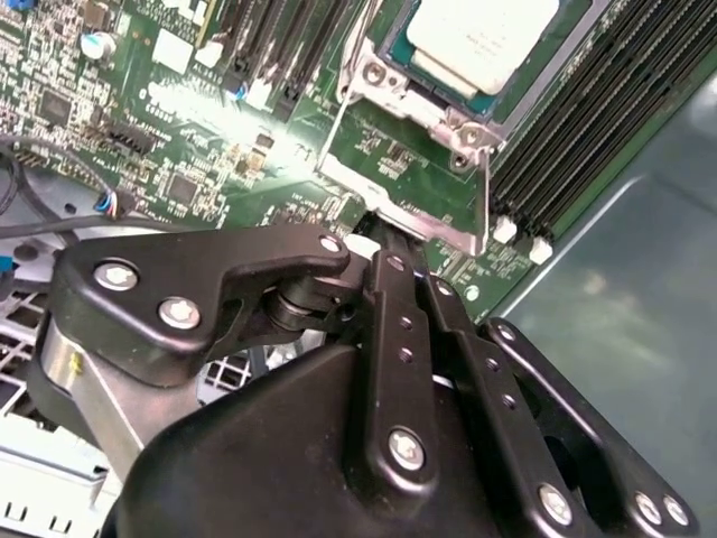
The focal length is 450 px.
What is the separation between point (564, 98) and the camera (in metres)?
0.176

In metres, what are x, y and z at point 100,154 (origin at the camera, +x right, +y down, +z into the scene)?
(-0.113, -0.049, 0.193)

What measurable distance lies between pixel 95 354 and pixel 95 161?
157 mm

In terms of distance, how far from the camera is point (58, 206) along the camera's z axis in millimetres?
220

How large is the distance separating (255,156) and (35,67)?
0.092m

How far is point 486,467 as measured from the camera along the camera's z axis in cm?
7.6

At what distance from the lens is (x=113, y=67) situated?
17.5 centimetres

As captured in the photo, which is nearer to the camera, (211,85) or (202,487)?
(202,487)

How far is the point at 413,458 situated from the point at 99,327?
5.1 cm

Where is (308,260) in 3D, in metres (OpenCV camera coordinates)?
(-0.012, -0.001, 0.107)

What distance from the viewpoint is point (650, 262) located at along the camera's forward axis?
0.530 ft

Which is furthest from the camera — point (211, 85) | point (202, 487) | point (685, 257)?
point (211, 85)

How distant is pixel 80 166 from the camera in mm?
196

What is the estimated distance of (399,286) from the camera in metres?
0.116

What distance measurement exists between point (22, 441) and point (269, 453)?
169mm

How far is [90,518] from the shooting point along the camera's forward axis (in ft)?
0.631

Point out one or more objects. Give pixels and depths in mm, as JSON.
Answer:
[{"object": "cpu", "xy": [481, 39], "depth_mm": 160}]

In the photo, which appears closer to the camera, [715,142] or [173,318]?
[173,318]
